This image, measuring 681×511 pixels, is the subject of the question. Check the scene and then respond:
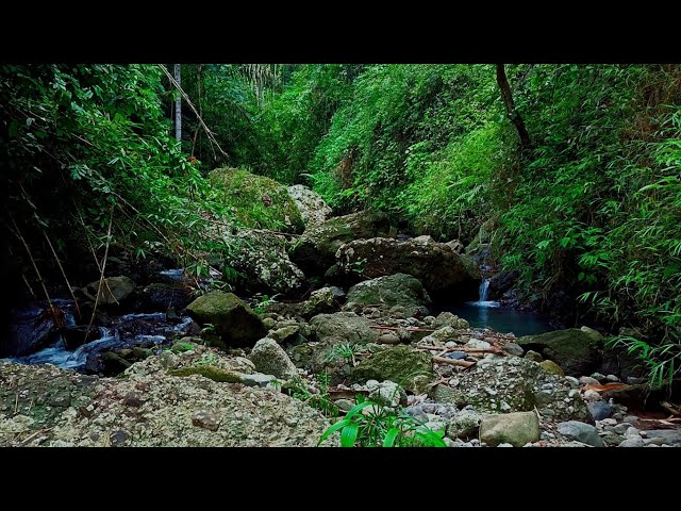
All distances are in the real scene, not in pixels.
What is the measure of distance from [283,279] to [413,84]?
5.06 metres

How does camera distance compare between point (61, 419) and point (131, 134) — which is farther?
point (131, 134)

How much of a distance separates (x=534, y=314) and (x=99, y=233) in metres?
3.85

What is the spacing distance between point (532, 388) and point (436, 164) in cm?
495

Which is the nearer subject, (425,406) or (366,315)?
(425,406)

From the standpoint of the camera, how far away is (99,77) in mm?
2033

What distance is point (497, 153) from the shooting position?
14.3ft

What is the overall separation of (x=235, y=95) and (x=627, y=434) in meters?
7.26

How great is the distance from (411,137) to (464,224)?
2521 millimetres

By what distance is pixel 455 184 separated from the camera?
4.89m

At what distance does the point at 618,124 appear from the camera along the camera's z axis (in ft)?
9.72

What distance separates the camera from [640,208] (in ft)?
7.76

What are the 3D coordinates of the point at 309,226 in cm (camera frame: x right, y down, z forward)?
(-50, -47, 694)

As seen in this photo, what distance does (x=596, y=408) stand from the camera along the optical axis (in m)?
2.09

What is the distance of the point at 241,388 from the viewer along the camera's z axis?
1.77 meters

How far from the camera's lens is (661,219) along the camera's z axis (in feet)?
7.06

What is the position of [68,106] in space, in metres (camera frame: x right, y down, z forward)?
(-1.31, -0.72, 2.11)

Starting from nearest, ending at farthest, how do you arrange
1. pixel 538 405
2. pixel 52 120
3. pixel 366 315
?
pixel 538 405
pixel 52 120
pixel 366 315

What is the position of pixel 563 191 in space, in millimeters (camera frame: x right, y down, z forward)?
(1629, -470, 3191)

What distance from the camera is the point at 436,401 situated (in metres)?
2.14

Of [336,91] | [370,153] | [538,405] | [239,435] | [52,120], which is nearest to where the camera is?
[239,435]

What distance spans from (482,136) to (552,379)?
3501 millimetres

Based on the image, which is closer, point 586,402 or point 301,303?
point 586,402
